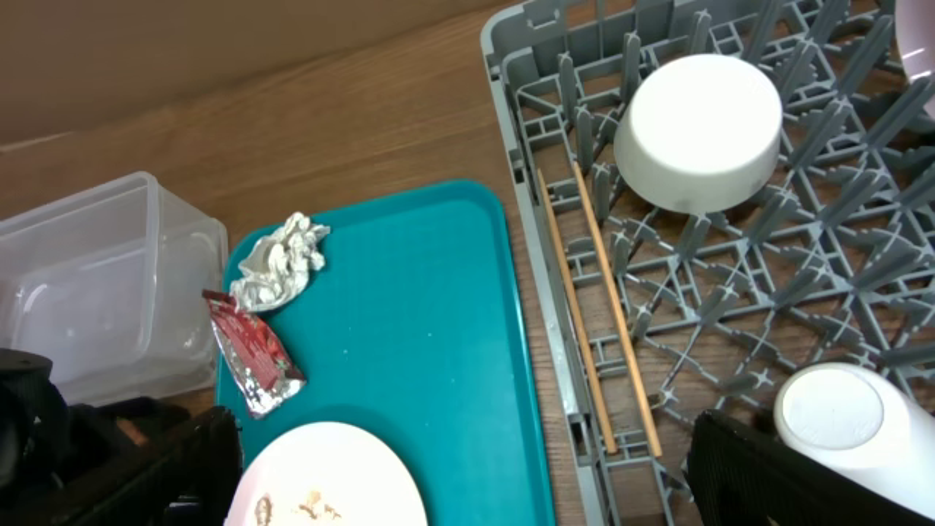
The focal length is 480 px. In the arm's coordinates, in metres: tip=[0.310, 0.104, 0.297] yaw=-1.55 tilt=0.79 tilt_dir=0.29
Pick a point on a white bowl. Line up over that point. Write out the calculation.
White bowl: pixel (696, 139)
Where the gripper would land: (562, 424)
Gap right in the picture ≈ 0.107 m
Gap up in the picture ≈ 0.187 m
Picture right, in the arm's axes = (cos(yaw), sin(yaw)) = (cos(-1.55), sin(-1.55)) = (0.021, -1.000)
Picture up, in the arm's axes = (-sin(yaw), cos(yaw)) = (1.000, 0.021)
Move = gap right × picture right + gap up × picture up = 0.107 × (0.021, -1.000) + 0.187 × (1.000, 0.021) = (0.189, -0.103) m
New position = tip + move = (0.310, 0.104) + (0.189, -0.103) = (0.499, 0.001) m
Distance to move = √(0.189² + (-0.103)²) = 0.215 m
Already lined up (within 0.02 m)? 0.215 ≥ 0.02, so no
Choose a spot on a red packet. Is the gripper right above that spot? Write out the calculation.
Red packet: pixel (268, 374)
Where the gripper would land: (562, 424)
Gap right in the picture ≈ -0.257 m
Gap up in the picture ≈ 0.039 m
Picture right, in the arm's axes = (cos(yaw), sin(yaw)) = (cos(-1.55), sin(-1.55)) = (0.021, -1.000)
Picture up, in the arm's axes = (-sin(yaw), cos(yaw)) = (1.000, 0.021)
Move = gap right × picture right + gap up × picture up = -0.257 × (0.021, -1.000) + 0.039 × (1.000, 0.021) = (0.034, 0.258) m
New position = tip + move = (0.310, 0.104) + (0.034, 0.258) = (0.344, 0.362) m
Distance to move = √(0.034² + 0.258²) = 0.260 m
Lined up (within 0.02 m)? 0.260 ≥ 0.02, so no
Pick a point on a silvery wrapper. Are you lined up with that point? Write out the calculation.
Silvery wrapper: pixel (284, 257)
Where the gripper would land: (562, 424)
Gap right in the picture ≈ -0.257 m
Gap up in the picture ≈ 0.151 m
Picture right, in the arm's axes = (cos(yaw), sin(yaw)) = (cos(-1.55), sin(-1.55)) = (0.021, -1.000)
Picture up, in the arm's axes = (-sin(yaw), cos(yaw)) = (1.000, 0.021)
Move = gap right × picture right + gap up × picture up = -0.257 × (0.021, -1.000) + 0.151 × (1.000, 0.021) = (0.146, 0.260) m
New position = tip + move = (0.310, 0.104) + (0.146, 0.260) = (0.456, 0.364) m
Distance to move = √(0.146² + 0.260²) = 0.298 m
Lined up (within 0.02 m)? 0.298 ≥ 0.02, so no
